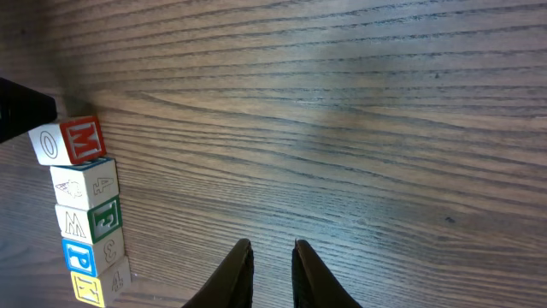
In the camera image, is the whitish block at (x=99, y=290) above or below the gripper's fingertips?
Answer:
below
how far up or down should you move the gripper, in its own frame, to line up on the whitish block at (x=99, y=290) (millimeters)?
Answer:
121 mm down
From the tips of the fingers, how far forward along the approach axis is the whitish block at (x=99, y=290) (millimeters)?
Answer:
82 mm
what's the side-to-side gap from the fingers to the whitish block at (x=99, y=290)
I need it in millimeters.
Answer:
138 mm to the left
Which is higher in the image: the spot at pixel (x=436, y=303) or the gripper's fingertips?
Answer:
the gripper's fingertips
